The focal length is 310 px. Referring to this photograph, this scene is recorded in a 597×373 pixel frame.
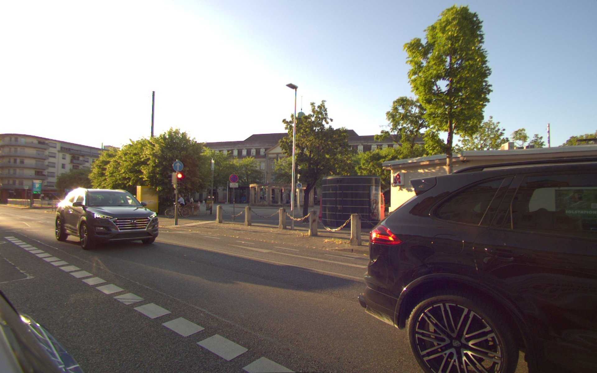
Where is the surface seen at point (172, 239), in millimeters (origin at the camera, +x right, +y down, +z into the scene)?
(-4385, 1884, 11196)

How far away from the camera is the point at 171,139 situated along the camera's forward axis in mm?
26600

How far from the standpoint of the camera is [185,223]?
66.3 ft

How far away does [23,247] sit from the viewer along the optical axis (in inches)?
341

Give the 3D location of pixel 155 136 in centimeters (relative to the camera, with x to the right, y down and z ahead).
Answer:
(-1367, -470, 3051)

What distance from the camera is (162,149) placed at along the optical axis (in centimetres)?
2650

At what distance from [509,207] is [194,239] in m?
10.8

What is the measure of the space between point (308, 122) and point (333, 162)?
10.4 feet

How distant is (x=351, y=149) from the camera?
821 inches

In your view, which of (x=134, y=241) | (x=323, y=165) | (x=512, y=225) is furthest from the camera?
(x=323, y=165)

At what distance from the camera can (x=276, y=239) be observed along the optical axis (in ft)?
41.2

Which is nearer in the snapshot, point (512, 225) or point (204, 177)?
point (512, 225)

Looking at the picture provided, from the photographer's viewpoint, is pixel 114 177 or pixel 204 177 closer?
pixel 204 177

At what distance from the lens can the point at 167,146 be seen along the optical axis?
27.4 metres

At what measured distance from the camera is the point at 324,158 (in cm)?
1882

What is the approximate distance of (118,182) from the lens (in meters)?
30.4

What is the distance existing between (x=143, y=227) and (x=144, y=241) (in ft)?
2.84

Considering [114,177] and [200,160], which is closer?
[200,160]

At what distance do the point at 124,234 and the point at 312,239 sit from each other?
6.55m

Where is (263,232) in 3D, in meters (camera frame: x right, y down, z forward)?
(-1.45, 2.16, 14.70)

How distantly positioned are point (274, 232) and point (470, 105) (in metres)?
9.27

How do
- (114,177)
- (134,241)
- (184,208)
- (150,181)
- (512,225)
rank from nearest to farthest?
1. (512,225)
2. (134,241)
3. (184,208)
4. (150,181)
5. (114,177)

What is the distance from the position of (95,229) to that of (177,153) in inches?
714
